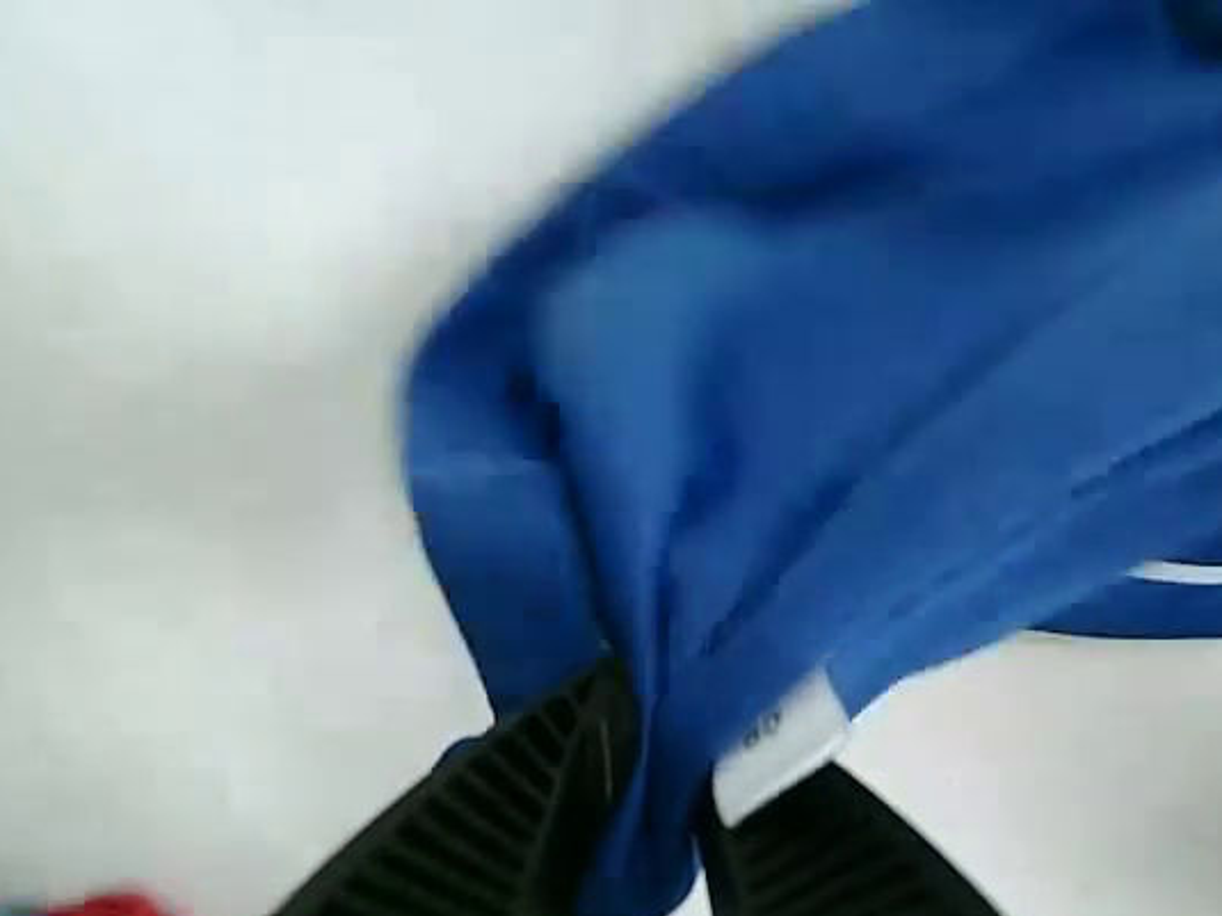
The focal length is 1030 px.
length the small white tag please
(Unit: mm) Answer: About 18 millimetres
What distance separates the small white tag from the camera, in mm? Answer: About 108 millimetres
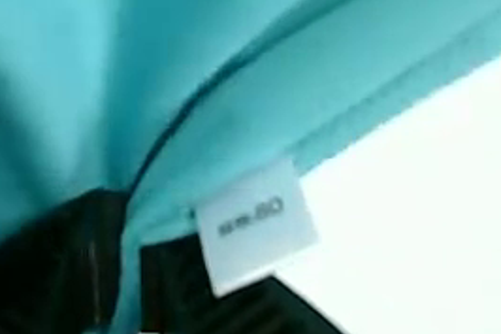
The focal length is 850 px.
What distance separates the small white sewn-in label from the camera, in mm? Answer: About 115 millimetres
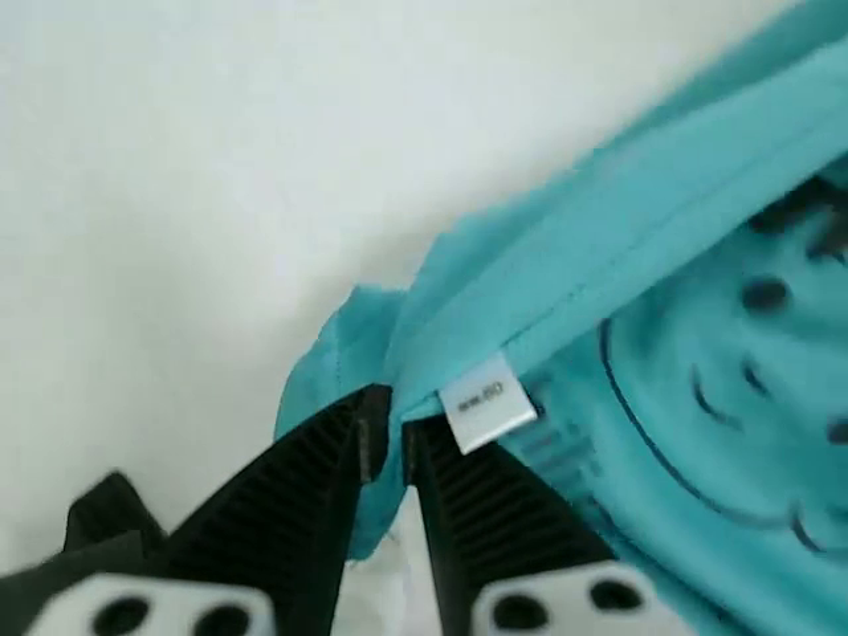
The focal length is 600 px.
What distance separates the white tag from the camera, in mm? Answer: About 112 millimetres
